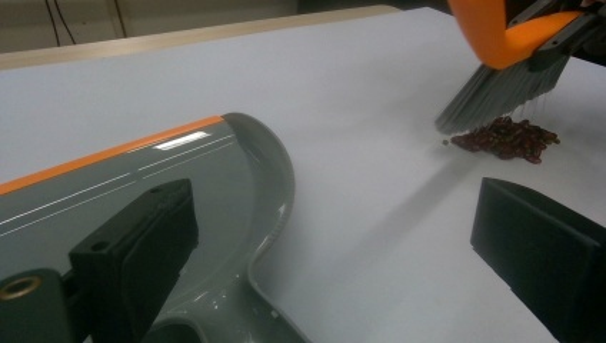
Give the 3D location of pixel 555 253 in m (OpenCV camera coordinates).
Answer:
(0.055, 0.018, 0.067)

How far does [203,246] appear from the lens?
0.17m

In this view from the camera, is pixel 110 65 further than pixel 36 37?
No

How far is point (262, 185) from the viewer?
206 millimetres

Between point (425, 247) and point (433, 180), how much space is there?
6.5 centimetres

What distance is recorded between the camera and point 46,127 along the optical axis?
22.8cm

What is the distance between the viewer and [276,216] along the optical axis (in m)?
0.18

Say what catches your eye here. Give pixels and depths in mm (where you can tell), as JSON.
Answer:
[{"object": "dustpan", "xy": [142, 186]}, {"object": "grey bristles", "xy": [499, 89], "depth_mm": 229}]

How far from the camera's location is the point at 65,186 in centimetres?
18.4

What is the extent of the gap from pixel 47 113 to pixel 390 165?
270 mm

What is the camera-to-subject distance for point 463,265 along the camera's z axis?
0.590 ft

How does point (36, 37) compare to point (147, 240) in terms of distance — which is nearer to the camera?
point (147, 240)

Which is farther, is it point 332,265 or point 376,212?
point 376,212

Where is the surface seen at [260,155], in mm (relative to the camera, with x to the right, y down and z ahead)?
(-30, -12, 217)

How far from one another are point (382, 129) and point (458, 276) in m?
0.14

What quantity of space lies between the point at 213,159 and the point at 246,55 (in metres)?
0.19

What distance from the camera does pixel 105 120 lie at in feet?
0.79

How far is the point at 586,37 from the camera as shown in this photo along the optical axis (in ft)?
0.69
